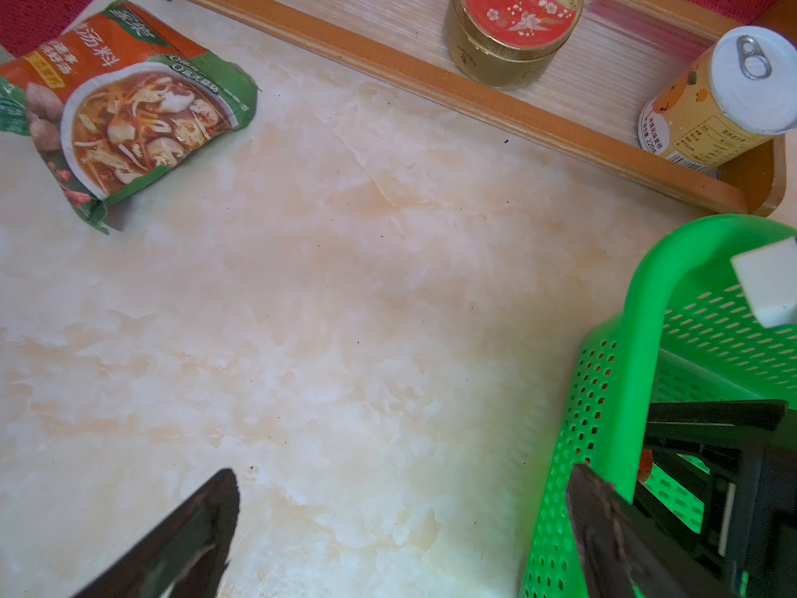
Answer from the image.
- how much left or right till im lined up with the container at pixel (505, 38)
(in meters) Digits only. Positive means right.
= +0.077
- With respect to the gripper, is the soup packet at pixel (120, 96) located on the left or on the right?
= left
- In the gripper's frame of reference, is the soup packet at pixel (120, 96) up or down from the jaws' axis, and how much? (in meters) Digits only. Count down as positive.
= -0.097
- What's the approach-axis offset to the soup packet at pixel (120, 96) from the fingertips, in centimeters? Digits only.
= 18.5
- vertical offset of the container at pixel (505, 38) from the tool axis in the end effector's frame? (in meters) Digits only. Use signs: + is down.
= -0.133
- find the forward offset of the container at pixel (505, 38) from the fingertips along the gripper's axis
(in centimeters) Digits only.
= 23.0
